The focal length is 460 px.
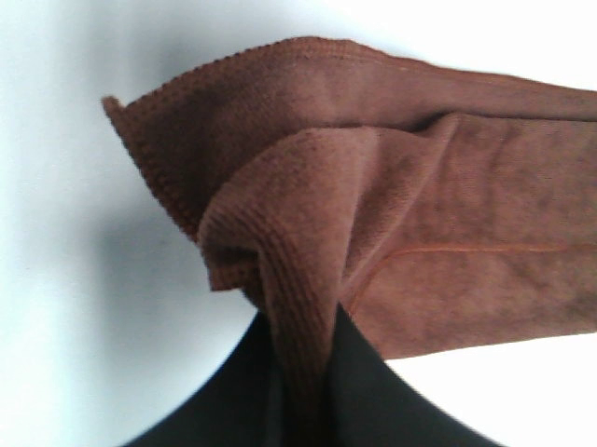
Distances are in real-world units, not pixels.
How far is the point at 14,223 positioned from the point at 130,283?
50 millimetres

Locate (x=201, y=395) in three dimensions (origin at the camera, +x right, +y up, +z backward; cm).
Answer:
(-1.5, -3.0, -7.3)

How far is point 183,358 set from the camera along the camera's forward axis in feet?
0.70

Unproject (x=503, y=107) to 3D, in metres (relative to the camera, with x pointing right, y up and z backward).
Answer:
(0.082, 0.038, -0.184)

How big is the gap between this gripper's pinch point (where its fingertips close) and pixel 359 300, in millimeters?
58

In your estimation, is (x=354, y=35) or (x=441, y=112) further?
(x=354, y=35)

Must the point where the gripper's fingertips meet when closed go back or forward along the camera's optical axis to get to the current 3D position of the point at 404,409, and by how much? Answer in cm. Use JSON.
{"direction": "back", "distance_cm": 5.3}

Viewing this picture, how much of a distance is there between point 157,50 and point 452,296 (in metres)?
0.15

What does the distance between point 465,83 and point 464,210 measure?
0.05 metres

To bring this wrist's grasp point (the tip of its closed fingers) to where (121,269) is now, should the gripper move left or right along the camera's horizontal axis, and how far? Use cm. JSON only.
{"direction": "left", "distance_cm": 7.5}

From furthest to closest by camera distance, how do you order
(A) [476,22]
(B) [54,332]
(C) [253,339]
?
1. (A) [476,22]
2. (B) [54,332]
3. (C) [253,339]

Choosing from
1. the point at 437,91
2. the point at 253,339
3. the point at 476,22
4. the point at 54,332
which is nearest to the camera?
the point at 253,339

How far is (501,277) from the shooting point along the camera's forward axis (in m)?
0.19

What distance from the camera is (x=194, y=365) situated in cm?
21.6

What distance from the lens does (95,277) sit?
195 millimetres

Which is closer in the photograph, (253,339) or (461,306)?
(253,339)

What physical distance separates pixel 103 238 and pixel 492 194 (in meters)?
0.16

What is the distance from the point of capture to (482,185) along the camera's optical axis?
18.2 centimetres

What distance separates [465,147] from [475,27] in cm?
8.4

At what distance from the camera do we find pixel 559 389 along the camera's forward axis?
0.29 meters

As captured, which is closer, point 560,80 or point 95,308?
point 95,308

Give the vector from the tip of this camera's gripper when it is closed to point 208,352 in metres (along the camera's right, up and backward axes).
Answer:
(-0.041, -0.038, -0.096)

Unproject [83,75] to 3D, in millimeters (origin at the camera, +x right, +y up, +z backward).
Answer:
(-82, 49, -179)

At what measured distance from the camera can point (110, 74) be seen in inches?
7.17

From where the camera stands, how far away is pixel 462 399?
0.881 ft

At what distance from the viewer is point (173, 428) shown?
6.3cm

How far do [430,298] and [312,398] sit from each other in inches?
4.20
